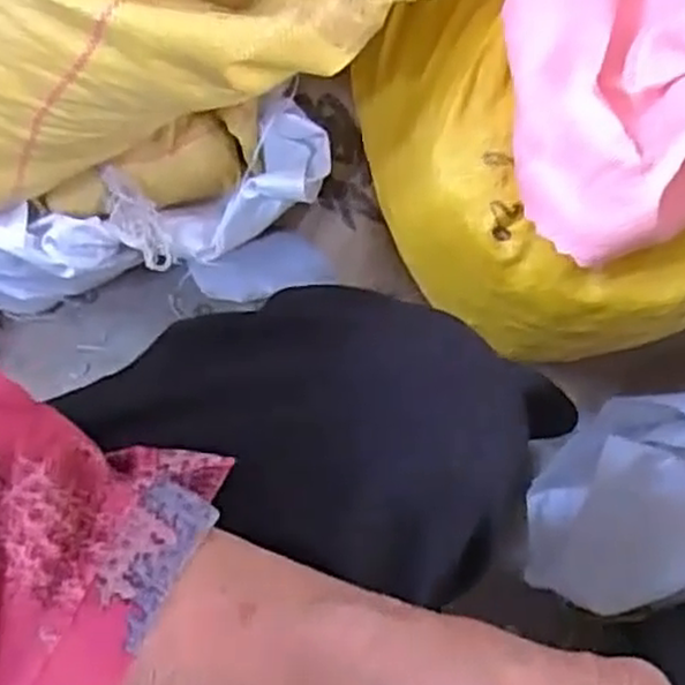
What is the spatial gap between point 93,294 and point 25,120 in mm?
427

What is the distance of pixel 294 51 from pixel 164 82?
0.228ft

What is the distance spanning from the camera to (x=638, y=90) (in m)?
0.440

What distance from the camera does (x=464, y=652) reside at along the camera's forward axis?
25.6 centimetres

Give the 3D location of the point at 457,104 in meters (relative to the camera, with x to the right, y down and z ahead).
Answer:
(0.067, -0.139, 0.467)

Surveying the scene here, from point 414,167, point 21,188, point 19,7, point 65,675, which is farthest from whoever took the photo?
point 21,188

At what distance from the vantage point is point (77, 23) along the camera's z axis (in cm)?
39.9

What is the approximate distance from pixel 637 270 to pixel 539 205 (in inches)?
2.60

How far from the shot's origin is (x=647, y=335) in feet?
1.550

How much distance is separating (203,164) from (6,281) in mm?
169

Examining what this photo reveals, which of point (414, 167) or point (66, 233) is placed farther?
point (66, 233)

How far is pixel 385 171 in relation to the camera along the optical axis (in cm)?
49.5

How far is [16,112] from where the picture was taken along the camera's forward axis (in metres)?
0.459

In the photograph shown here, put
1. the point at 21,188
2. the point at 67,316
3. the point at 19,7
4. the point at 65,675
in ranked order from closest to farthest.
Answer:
the point at 65,675
the point at 19,7
the point at 21,188
the point at 67,316

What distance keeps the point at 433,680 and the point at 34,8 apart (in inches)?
13.87

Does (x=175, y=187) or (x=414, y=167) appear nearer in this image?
(x=414, y=167)

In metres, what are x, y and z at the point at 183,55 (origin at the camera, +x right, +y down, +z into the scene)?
(-0.078, -0.142, 0.399)

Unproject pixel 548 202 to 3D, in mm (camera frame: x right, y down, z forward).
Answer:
(108, -74, 426)

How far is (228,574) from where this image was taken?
0.926 ft

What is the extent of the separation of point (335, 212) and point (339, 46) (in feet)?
0.537

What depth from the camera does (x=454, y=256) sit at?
472 mm

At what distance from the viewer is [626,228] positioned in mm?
411

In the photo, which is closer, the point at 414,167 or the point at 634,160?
the point at 634,160
